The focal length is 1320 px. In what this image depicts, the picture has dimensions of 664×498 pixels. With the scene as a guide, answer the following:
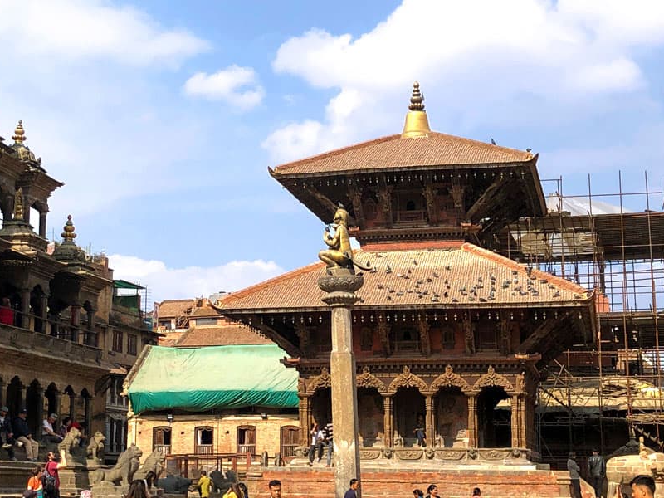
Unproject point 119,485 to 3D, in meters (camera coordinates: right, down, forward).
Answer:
(-4.32, 4.84, 26.60)

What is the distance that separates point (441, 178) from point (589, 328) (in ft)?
19.9

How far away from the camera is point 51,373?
4041 centimetres

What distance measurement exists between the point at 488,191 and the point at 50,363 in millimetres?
14214

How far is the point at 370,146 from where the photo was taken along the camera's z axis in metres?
41.2

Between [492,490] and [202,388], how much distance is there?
21.7 metres

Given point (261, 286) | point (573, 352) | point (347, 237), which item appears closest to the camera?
point (347, 237)

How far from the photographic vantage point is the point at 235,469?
108ft

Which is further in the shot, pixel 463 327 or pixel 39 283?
pixel 39 283

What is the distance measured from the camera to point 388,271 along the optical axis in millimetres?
37235

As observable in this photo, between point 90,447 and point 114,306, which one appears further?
point 114,306

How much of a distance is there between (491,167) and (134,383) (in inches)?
839

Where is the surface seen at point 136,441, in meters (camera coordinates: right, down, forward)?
(-7.92, 7.80, 52.96)

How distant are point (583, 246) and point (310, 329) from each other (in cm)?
2024

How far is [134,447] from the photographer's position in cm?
2692

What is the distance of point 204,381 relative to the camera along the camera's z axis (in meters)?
52.9

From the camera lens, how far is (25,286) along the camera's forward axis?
40.6 meters

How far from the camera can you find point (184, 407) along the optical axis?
52.7 meters

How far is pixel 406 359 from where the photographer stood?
114 ft

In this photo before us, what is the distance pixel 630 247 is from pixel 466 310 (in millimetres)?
18578

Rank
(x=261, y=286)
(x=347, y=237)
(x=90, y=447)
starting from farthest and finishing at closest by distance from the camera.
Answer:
(x=261, y=286), (x=90, y=447), (x=347, y=237)

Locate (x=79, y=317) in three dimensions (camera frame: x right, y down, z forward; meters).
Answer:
(-8.76, 2.38, 45.14)

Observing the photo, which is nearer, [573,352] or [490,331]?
[490,331]
